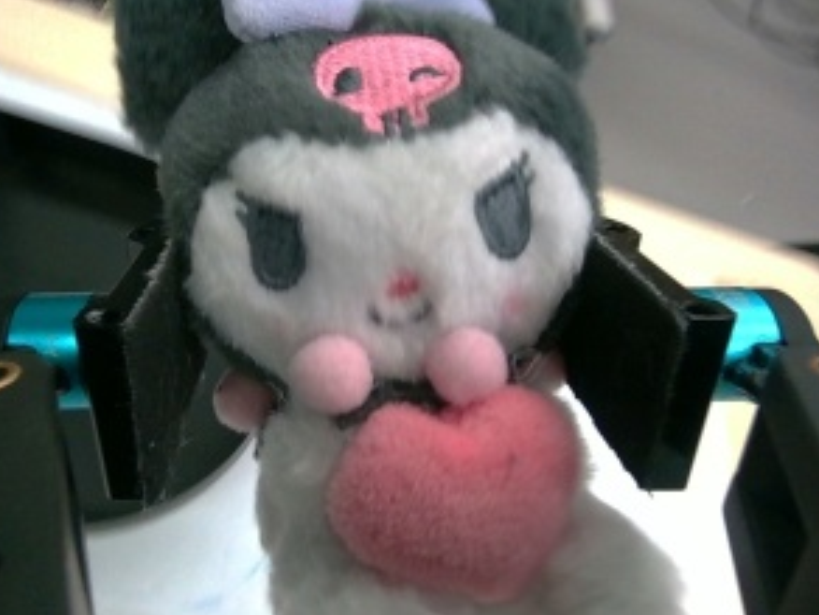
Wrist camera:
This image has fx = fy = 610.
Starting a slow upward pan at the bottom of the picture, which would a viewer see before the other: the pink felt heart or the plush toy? the pink felt heart
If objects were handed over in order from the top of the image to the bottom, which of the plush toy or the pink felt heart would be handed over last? the pink felt heart
